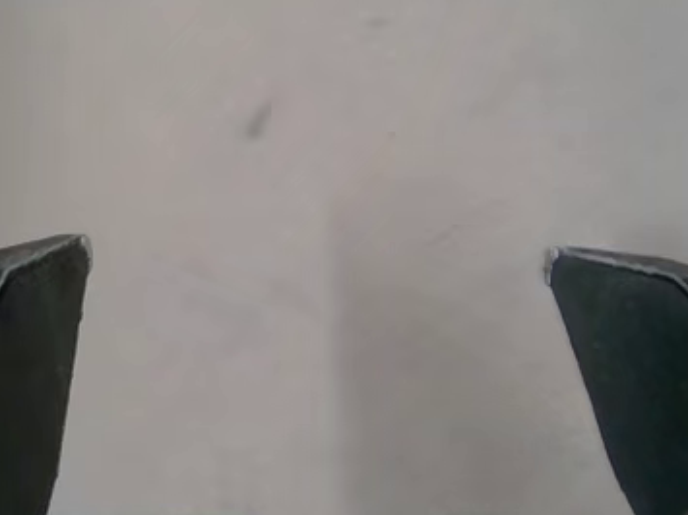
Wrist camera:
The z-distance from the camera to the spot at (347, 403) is 6 in.
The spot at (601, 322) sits 4 in from the camera.
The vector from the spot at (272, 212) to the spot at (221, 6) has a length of 2 in.
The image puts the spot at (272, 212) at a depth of 6 in.
